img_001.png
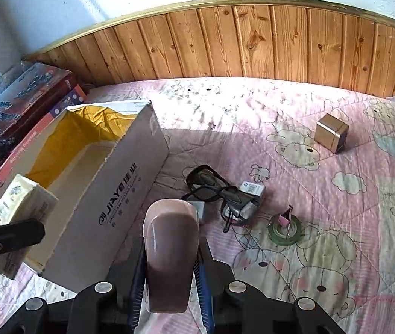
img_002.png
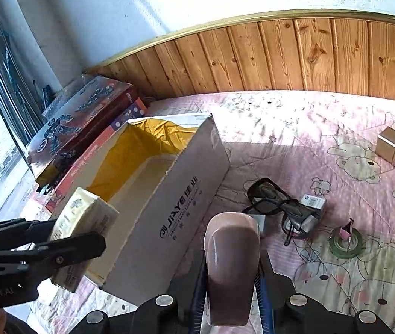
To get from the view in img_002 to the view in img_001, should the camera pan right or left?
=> Right
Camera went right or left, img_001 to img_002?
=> Left
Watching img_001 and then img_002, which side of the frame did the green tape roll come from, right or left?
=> Left
